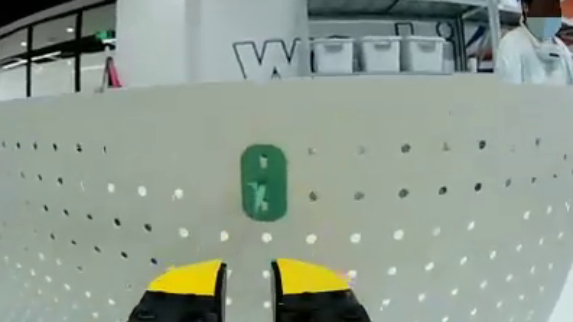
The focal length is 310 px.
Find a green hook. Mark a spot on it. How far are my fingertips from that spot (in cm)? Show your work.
Where the fingertips would meet: pixel (274, 243), depth: about 12.8 cm
Green hook: pixel (263, 181), depth: about 16.5 cm
Forward = object depth - fingertip depth = 16.5 - 12.8 = 3.7 cm
Right of the fingertips: about -0.3 cm
Down from the fingertips: about -2.1 cm
Distance = sqrt(forward^2 + right^2 + down^2) = sqrt(3.7^2 + (-0.3)^2 + (-2.1)^2) = 4.3 cm
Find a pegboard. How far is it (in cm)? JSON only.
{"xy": [71, 195], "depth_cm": 19.4}
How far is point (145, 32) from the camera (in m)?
2.47
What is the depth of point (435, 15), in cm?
212.2
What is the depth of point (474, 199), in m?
0.14
